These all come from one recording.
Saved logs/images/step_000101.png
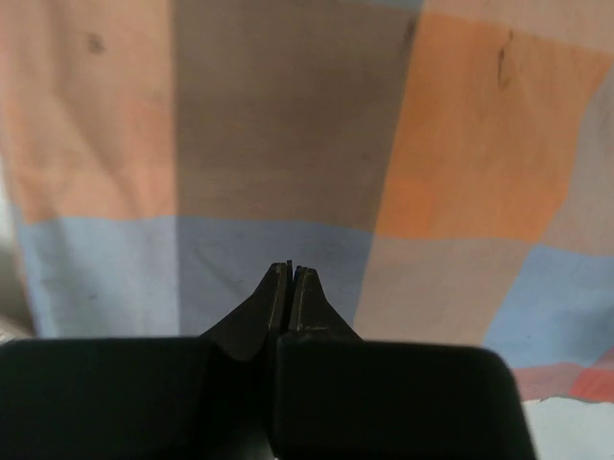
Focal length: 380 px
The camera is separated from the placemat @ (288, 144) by 17.9 centimeters.
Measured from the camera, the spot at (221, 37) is 15.3 centimeters away.
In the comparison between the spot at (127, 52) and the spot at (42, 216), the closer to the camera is the spot at (127, 52).
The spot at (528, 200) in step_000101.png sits 21.8 centimeters from the camera.
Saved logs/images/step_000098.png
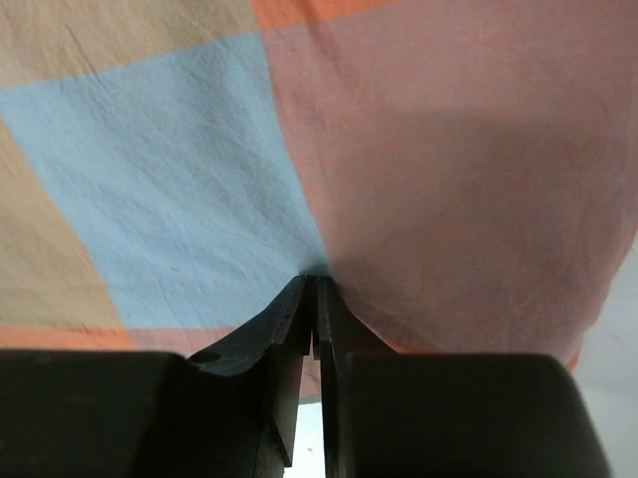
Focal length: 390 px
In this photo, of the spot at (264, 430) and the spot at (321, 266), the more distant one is the spot at (321, 266).
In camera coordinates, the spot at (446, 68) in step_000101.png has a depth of 17.5 centimeters.
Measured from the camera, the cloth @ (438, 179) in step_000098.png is 11.4 centimeters away.
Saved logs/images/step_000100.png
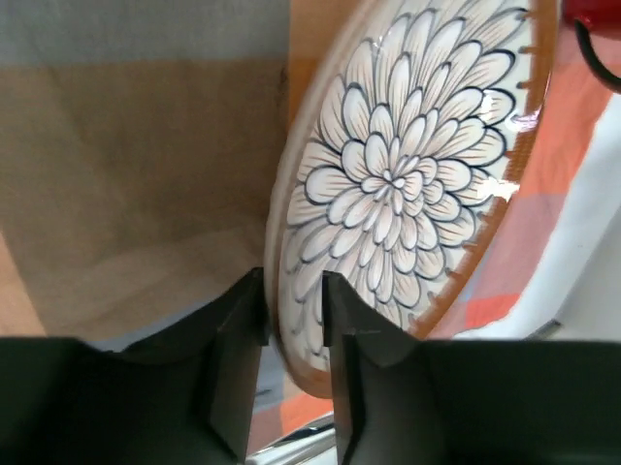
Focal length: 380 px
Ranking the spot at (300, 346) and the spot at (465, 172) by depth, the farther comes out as the spot at (465, 172).
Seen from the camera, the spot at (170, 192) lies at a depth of 14.1 centimeters.
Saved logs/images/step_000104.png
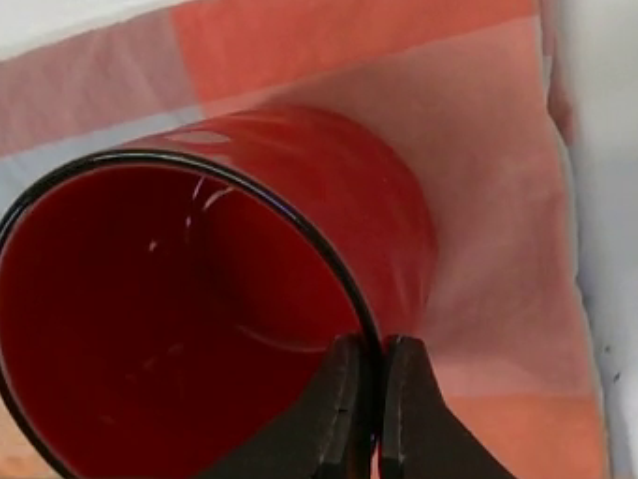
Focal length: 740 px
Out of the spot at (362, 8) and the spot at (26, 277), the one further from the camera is the spot at (362, 8).
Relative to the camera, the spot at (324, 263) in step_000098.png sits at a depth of 13.5 centimeters.
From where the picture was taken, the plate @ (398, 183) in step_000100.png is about 20.0 centimeters away.
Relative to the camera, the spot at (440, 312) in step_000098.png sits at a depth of 13.5 centimeters.
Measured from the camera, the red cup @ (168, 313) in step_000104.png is 20.7 centimeters away.
